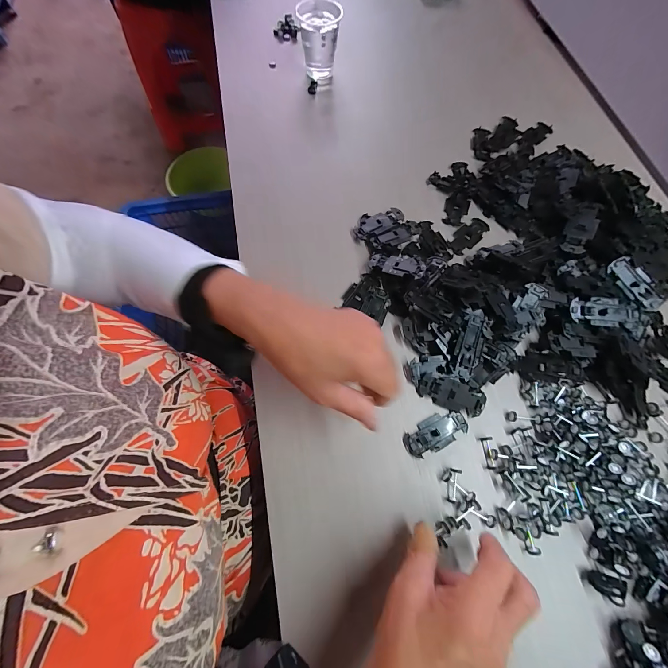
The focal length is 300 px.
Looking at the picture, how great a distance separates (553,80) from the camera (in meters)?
0.499

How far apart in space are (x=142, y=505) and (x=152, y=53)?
1662mm

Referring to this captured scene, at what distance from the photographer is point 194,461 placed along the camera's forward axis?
227 mm

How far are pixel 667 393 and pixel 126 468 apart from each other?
0.507 meters

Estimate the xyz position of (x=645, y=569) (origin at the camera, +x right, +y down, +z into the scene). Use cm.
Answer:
(26.7, 20.2, 25.9)

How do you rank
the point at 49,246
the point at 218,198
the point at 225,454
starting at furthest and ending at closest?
the point at 218,198, the point at 225,454, the point at 49,246

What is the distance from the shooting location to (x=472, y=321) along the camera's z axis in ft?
1.031

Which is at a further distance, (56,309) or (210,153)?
(210,153)

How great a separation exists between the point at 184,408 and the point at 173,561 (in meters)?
0.098

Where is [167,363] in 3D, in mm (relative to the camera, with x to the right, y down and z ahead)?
(-136, 24, 248)

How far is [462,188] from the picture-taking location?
40.8cm

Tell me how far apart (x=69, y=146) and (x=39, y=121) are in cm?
19.5

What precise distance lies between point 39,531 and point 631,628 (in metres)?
0.426

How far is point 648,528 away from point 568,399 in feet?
0.398

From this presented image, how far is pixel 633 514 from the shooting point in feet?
0.915

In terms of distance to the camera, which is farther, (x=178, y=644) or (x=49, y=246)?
(x=49, y=246)

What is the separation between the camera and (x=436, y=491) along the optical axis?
289 millimetres

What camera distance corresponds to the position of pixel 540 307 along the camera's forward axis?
33.6cm

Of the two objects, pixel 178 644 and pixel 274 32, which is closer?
pixel 178 644

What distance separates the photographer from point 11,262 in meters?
0.193

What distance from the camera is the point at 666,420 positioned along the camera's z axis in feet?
1.032

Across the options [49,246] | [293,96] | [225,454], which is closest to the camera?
[49,246]

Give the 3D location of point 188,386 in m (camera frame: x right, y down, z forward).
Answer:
(-0.120, 0.044, 0.251)
